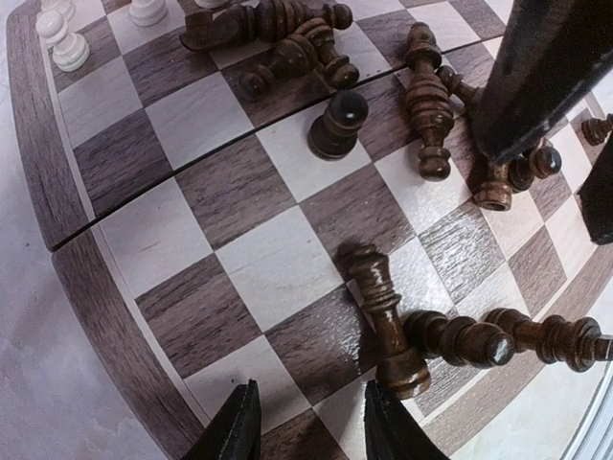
- what's the in-plane offset to the dark pawn seen at 332,133 from the tool tip's line
A rough figure will do.
- right 1 cm, up 7 cm
- How far forward must the end effector still travel before its fingertips come level with the dark pawn seen at 332,133? A rough figure will do.
- about 4 cm
